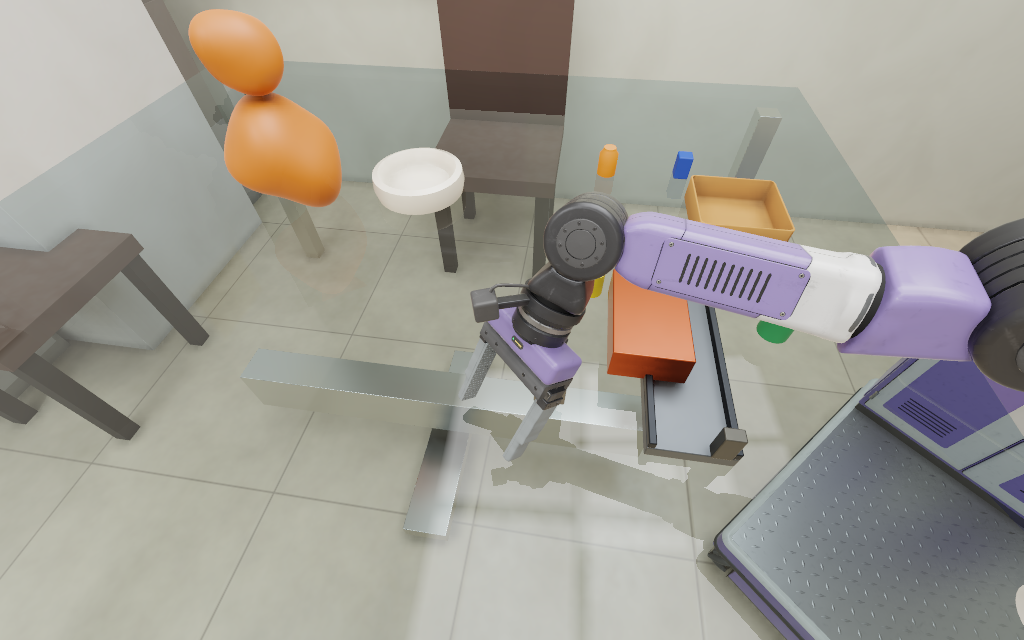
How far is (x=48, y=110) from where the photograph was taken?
121.7cm

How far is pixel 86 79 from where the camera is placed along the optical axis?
1.301 m

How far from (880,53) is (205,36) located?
208.0cm

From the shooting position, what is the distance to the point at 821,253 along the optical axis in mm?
360

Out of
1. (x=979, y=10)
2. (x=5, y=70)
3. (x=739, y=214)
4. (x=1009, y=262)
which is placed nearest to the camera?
(x=1009, y=262)

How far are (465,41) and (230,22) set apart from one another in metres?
1.095

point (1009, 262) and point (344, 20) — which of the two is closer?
point (1009, 262)

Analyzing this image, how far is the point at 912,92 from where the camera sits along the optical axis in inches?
64.80

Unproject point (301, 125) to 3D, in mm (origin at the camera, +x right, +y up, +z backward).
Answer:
(-367, 339, -760)

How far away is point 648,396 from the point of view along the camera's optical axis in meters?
0.565

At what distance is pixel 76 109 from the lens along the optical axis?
1.284 metres

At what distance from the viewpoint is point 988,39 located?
1.495 metres

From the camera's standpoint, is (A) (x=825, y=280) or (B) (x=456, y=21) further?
(B) (x=456, y=21)

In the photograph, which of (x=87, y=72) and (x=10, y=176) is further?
(x=87, y=72)

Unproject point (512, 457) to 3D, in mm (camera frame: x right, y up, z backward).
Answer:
(1, -161, -510)

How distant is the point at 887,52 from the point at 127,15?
8.487 ft

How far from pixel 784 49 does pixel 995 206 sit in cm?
127.6

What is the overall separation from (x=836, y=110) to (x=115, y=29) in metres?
2.560

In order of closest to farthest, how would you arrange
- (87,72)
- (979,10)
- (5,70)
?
(5,70), (87,72), (979,10)

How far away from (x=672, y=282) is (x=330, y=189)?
2.234 feet

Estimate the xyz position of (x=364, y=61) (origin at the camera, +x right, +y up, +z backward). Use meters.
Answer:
(-0.630, 1.105, -1.861)

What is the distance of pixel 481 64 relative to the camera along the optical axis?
1595mm

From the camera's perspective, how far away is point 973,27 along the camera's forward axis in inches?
58.16
